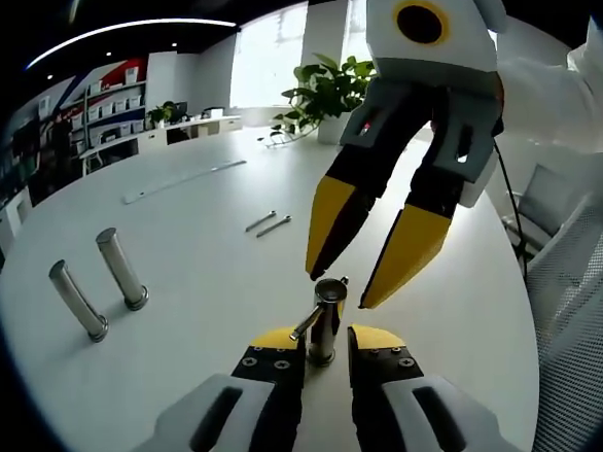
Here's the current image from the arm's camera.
From where the picture was taken, pixel (x=322, y=316) is about 89 millimeters away.
Pixel (x=494, y=283) appears at a camera distance of 165 millimeters.
Measured point to point, pixel (x=240, y=253) and pixel (x=165, y=216) are 146 millimeters apart.
From where the picture was taken, pixel (x=212, y=65) is about 3507 millimeters away.
The depth of pixel (x=184, y=159) is 539 millimeters.
